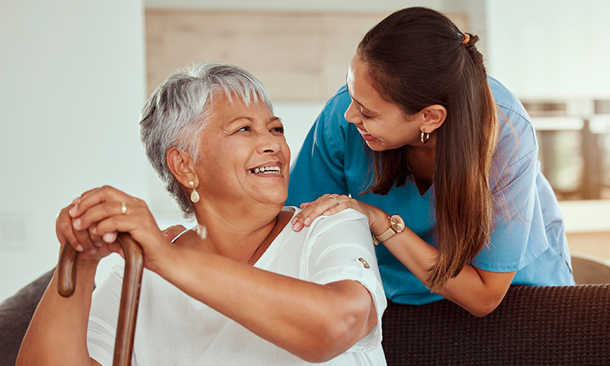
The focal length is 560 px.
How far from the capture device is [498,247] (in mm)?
1282

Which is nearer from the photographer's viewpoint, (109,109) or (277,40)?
(109,109)

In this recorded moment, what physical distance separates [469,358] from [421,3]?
11.1ft

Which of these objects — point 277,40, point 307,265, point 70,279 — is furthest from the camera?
point 277,40

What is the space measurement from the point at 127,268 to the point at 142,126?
623 mm

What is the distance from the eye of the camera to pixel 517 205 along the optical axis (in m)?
1.28

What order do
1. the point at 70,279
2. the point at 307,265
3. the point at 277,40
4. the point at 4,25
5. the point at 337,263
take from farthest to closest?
1. the point at 277,40
2. the point at 4,25
3. the point at 307,265
4. the point at 337,263
5. the point at 70,279

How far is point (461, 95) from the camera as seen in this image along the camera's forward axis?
46.8 inches

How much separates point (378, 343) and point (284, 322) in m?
0.28

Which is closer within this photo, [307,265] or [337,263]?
[337,263]

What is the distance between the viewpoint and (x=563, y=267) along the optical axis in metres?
1.65

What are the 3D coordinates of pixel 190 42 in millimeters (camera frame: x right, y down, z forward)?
(-756, -927, 3666)

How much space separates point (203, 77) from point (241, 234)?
1.17ft

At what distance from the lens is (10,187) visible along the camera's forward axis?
2574 millimetres

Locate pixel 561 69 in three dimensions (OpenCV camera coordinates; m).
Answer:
(1.84, -0.82, 4.00)

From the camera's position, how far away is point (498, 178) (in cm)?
127

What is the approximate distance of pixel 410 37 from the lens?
45.5 inches

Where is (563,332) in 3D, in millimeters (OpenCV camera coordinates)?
(622, 361, 1341)

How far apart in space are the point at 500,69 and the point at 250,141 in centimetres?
320

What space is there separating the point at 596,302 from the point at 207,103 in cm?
102

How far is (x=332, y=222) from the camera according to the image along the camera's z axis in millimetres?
1079

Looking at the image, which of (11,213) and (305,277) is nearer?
(305,277)

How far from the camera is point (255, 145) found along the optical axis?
1.19 m
